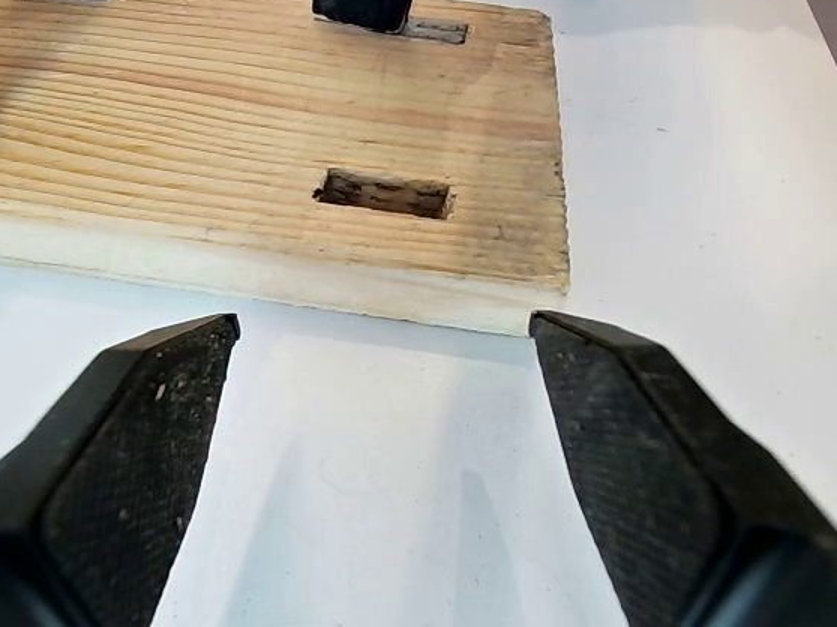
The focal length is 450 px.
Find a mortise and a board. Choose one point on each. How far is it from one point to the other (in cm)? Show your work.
Mortise: pixel (419, 198), depth ≈ 13.8 cm
Board: pixel (198, 135), depth ≈ 14.5 cm
Gap across the image ≈ 7.3 cm
Depth gap = 14.5 - 13.8 = 0.7 cm
Total distance = √(gap across the image² + depth gap²) = √(7.3² + 0.7²) = 7.3 cm
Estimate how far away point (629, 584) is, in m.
0.064
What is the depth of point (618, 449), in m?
0.067
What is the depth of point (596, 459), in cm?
7.3
